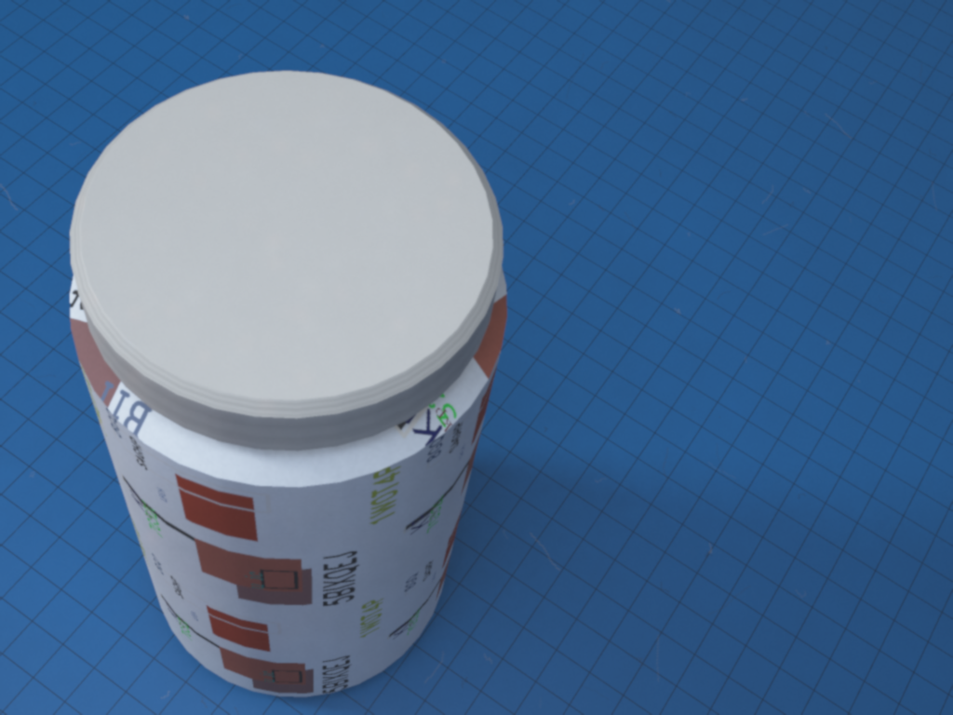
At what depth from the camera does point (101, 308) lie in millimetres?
186

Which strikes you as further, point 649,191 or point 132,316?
point 649,191

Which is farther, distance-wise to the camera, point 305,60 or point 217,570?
point 305,60

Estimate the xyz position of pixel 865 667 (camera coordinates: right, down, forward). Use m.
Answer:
(0.105, 0.084, 0.329)

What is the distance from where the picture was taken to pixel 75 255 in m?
0.192

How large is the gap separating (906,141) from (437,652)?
25.1 centimetres

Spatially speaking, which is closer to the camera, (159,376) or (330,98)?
(159,376)

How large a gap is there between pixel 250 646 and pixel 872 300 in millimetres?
232

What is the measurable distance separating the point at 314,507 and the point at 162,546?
0.053 meters

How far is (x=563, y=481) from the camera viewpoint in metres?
0.348

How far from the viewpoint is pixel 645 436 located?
358 mm

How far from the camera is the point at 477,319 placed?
0.639 ft

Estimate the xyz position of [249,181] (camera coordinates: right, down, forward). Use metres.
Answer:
(-0.038, -0.029, 0.202)

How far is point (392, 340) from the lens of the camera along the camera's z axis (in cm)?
18.9

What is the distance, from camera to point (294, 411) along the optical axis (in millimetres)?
182

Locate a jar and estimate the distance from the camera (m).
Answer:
(290, 364), 0.185 m

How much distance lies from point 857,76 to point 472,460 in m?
0.272

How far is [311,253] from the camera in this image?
0.643 ft
